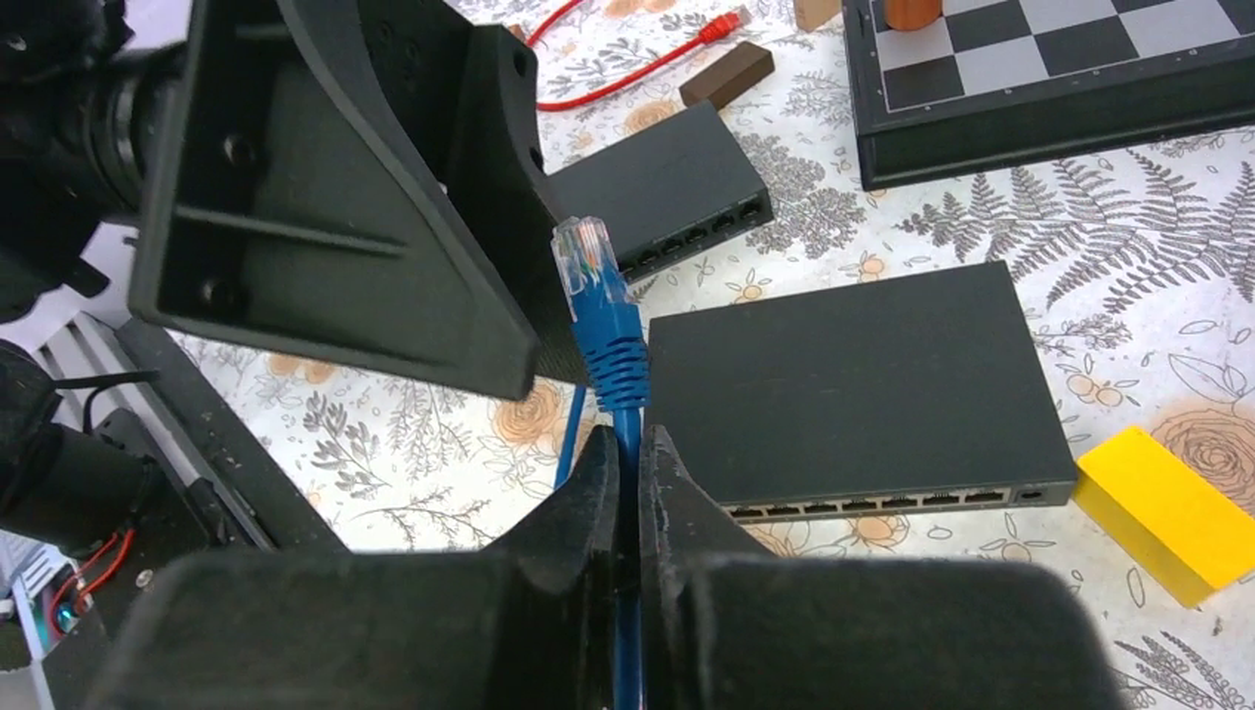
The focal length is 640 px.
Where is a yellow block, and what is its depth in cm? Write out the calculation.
Pixel: (1178, 525)
Endpoints: (1129, 552), (1201, 477)
Size in pixels = sqrt((1201 - 1129)**2 + (552 - 477)**2) = 104 px
Actual size ~ 3.2 cm
Distance from the camera = focal length * actual size / size in pixels = 640 * 3.2 / 104 = 19.7 cm
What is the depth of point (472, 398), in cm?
36.4
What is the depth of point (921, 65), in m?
0.332
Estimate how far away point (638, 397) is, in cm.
13.6
